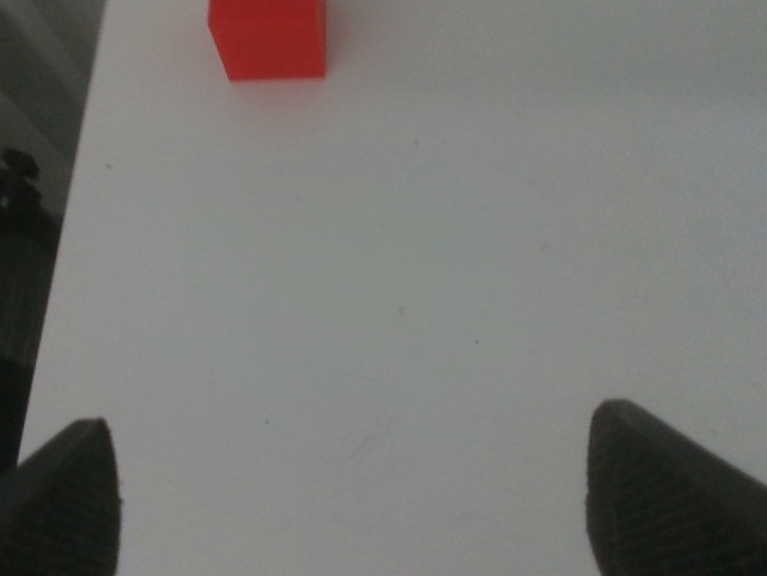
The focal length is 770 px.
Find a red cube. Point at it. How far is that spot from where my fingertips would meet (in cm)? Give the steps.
Where the fingertips would meet: pixel (360, 470), depth ≈ 11.9 cm
Red cube: pixel (269, 5), depth ≈ 36.6 cm
Forward = object depth - fingertip depth = 36.6 - 11.9 = 24.7 cm
Right of the fingertips ≈ -3.5 cm
Down from the fingertips ≈ -15.5 cm
Total distance = √(forward² + right² + down²) = √(24.7² + (-3.5)² + (-15.5)²) = 29.4 cm
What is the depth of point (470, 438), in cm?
33.7
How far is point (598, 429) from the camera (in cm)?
11.4
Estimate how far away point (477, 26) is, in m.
0.415
